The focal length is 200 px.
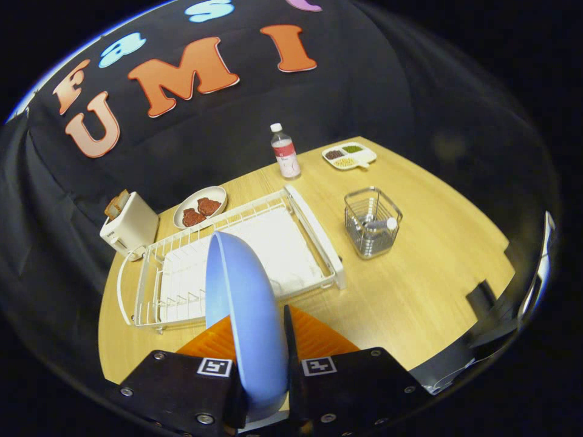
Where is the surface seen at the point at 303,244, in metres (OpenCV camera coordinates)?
(0.025, 0.059, 0.384)

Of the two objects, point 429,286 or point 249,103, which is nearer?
point 429,286

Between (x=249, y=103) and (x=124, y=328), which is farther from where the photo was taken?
(x=249, y=103)

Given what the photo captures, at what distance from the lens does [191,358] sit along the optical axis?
0.191 ft

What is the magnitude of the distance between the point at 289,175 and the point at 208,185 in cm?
37.5

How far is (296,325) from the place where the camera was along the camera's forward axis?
0.106 metres

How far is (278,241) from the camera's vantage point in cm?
40.8

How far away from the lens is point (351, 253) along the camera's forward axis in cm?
34.2

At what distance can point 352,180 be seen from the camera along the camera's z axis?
0.520m

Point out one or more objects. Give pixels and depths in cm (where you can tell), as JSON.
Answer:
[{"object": "table", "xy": [418, 291], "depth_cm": 24.7}, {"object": "wire basket", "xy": [372, 222]}, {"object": "blue plate", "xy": [245, 315], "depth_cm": 8.4}, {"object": "white dish rack", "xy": [279, 243], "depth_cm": 40.4}]

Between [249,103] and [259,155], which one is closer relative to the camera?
[249,103]

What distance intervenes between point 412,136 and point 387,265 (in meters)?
0.863

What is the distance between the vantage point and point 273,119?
2.104 ft

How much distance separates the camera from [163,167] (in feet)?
2.072

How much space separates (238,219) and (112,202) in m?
0.430

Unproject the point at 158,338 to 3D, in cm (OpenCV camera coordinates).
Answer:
(-25.8, 28.1, 26.0)

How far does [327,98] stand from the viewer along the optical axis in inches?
24.71

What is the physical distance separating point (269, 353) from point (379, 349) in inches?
2.09
